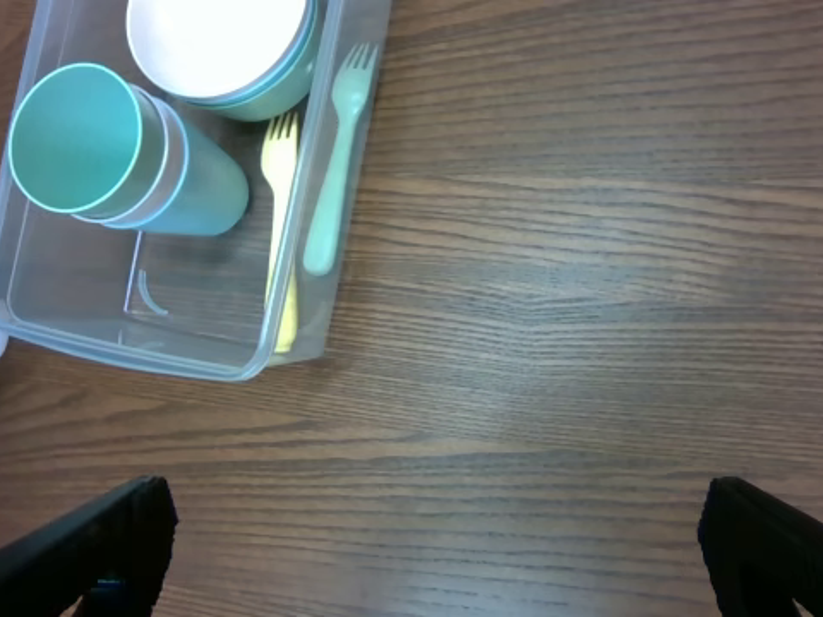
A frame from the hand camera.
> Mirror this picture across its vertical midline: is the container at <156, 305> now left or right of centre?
Right
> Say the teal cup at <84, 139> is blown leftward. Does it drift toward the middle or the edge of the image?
The edge
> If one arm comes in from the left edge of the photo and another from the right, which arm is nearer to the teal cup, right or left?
Left
